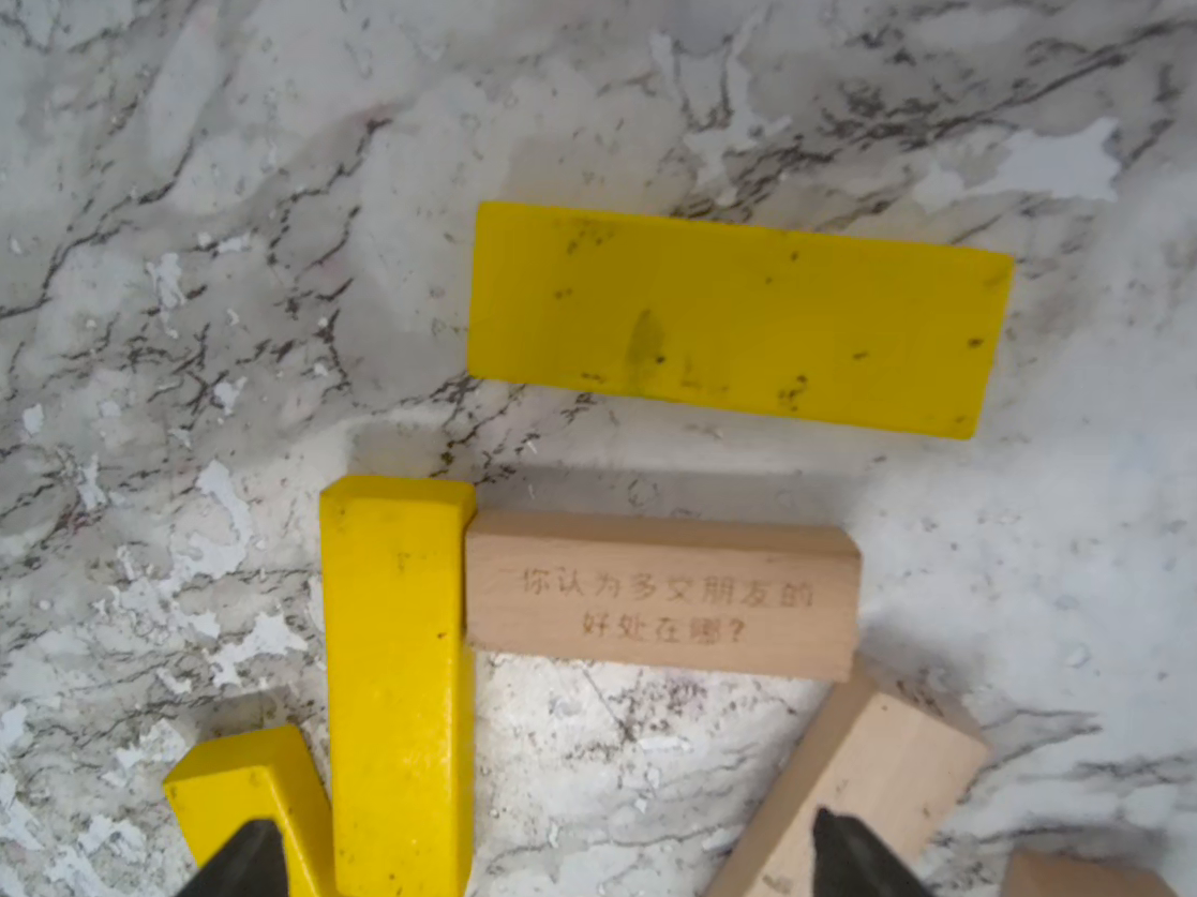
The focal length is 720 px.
Based on the photo, the length of the yellow block at column 714, row 315 is estimated at 90 millimetres.
The estimated depth of the yellow block at column 714, row 315 from the camera is 126 millimetres.
